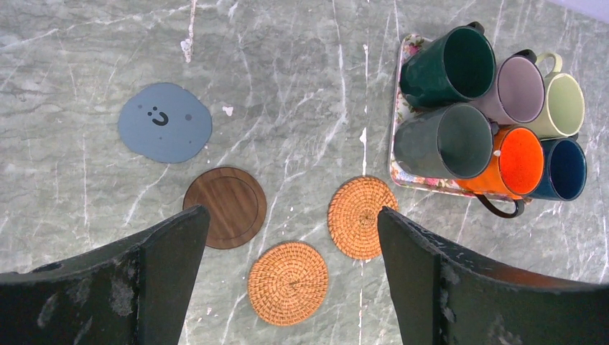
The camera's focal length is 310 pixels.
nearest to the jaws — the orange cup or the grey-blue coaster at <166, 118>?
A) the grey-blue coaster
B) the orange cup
A
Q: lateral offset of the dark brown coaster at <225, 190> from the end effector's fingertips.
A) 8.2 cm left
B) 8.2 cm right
A
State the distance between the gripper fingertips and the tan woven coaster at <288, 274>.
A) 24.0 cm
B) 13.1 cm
A
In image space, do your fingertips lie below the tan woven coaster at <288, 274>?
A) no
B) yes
A
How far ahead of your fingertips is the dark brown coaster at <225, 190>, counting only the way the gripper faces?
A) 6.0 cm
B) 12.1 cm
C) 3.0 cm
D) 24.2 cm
B
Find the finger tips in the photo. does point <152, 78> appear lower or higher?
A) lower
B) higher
B
